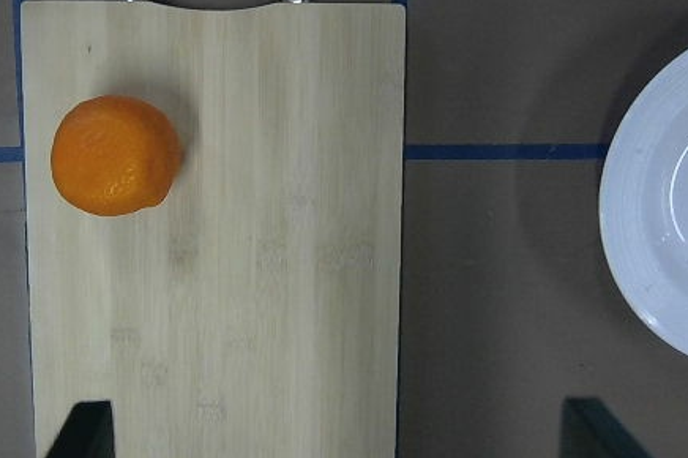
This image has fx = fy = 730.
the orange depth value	38.2 centimetres
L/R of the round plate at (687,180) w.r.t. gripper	Right
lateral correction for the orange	Left: 9.4 centimetres
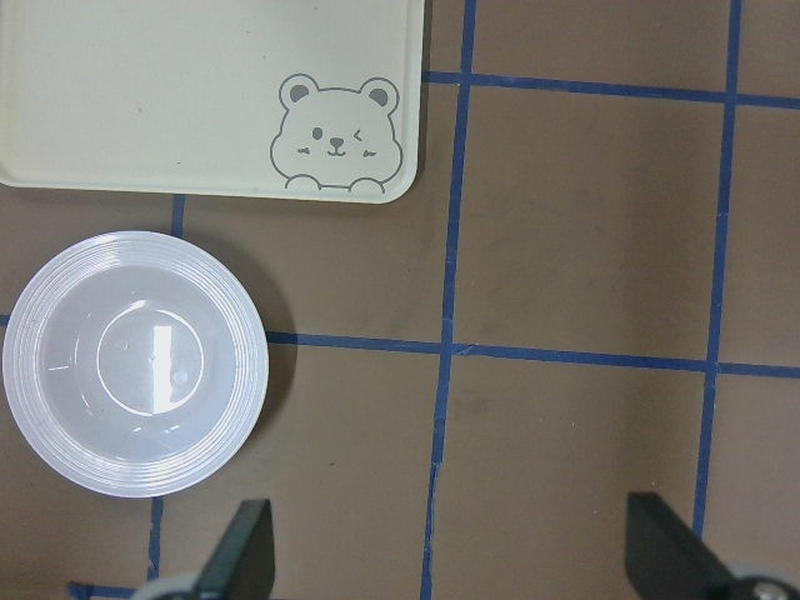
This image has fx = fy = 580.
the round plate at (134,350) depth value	51.1 centimetres
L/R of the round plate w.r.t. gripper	Left
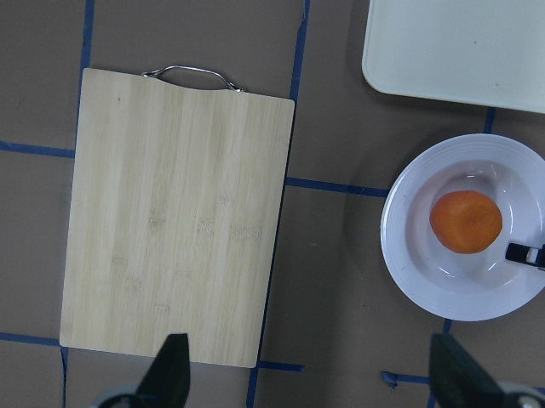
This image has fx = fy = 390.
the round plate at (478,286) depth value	49.6 centimetres
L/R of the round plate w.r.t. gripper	Right
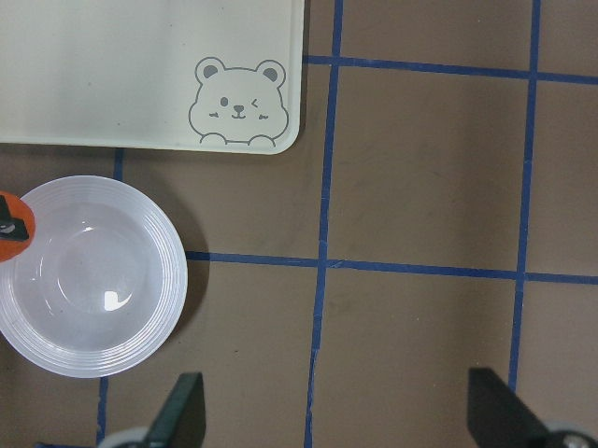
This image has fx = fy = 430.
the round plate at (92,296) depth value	50.4 centimetres
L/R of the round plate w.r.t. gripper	Left
